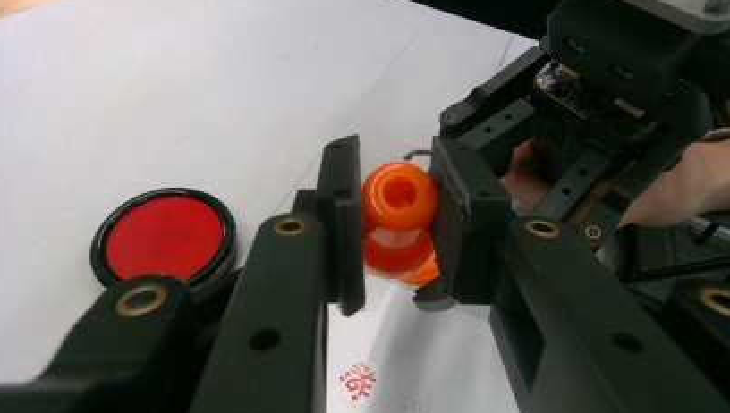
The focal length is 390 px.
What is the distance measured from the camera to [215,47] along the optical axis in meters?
0.34

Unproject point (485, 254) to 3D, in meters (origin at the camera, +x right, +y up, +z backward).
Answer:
(0.026, -0.011, -0.085)

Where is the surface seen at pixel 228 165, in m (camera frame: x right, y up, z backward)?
(-0.089, 0.027, -0.254)

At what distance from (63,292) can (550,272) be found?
0.22m

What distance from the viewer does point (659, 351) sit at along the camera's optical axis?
0.05 m

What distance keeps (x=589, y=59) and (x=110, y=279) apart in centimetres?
21.9

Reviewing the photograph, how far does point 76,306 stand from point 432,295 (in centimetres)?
16.7

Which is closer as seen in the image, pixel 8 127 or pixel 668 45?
pixel 668 45

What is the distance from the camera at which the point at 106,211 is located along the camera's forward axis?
0.22 m

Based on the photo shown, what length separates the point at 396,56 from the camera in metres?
0.37

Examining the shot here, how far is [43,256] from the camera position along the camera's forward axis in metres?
0.20

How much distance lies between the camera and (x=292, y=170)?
10.20 inches

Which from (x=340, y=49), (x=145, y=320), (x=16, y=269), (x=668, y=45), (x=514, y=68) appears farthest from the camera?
(x=340, y=49)

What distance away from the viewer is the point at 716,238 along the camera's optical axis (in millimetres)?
1222

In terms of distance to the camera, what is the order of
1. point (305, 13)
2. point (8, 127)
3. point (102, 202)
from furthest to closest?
point (305, 13), point (8, 127), point (102, 202)

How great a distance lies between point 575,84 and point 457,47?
272 mm

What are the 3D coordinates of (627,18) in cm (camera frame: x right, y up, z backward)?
(8.4, 6.0, -12.3)

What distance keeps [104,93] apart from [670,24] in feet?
1.07

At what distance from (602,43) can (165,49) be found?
0.33 meters

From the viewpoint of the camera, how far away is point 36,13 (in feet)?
1.08

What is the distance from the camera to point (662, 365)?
0.05 m

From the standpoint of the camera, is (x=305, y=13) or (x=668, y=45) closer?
(x=668, y=45)

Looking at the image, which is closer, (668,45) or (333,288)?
(333,288)
